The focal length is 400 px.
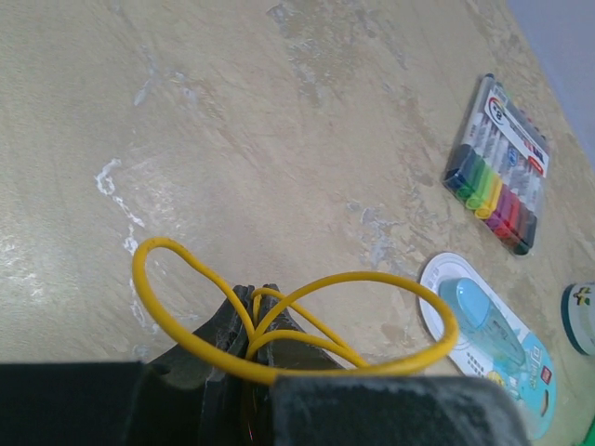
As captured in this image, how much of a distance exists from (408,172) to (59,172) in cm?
22.5

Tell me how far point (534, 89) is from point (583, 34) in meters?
0.071

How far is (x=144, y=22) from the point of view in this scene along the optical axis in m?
0.210

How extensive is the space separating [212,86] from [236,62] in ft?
0.083

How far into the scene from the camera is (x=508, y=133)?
1.176 feet

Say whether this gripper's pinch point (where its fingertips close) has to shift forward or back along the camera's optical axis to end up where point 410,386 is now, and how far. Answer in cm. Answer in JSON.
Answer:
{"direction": "back", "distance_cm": 11.5}

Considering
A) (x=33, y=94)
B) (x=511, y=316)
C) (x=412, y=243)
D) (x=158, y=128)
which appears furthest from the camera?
(x=511, y=316)

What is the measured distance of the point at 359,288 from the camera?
0.248 metres

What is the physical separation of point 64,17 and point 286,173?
13.7 cm

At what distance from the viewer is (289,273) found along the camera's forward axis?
0.733 ft

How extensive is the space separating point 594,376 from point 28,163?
467 millimetres

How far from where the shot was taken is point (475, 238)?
0.321 m

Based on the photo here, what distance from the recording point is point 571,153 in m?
0.449

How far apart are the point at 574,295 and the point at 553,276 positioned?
0.022 m

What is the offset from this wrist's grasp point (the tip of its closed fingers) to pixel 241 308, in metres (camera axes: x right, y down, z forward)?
(-0.001, -0.003, -0.036)

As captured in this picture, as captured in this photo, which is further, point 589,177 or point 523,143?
point 589,177

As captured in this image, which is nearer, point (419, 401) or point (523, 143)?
point (419, 401)

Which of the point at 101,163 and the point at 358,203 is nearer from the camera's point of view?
the point at 101,163

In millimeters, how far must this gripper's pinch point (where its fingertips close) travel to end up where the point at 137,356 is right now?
70

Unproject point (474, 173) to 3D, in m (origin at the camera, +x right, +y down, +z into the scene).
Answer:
(0.137, -0.039, 0.317)

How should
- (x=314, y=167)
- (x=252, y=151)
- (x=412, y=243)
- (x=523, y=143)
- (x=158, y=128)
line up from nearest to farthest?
(x=158, y=128) < (x=252, y=151) < (x=314, y=167) < (x=412, y=243) < (x=523, y=143)

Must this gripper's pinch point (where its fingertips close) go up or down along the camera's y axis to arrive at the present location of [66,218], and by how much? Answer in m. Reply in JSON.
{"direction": "up", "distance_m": 0.028}

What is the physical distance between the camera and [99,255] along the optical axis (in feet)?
0.568

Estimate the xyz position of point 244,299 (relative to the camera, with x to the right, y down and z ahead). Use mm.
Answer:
(-17, 23, 121)

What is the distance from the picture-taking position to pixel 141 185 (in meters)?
0.190

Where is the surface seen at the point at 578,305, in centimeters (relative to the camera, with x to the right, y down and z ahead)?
(24.5, 7.2, 35.6)

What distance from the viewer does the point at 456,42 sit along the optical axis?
0.374m
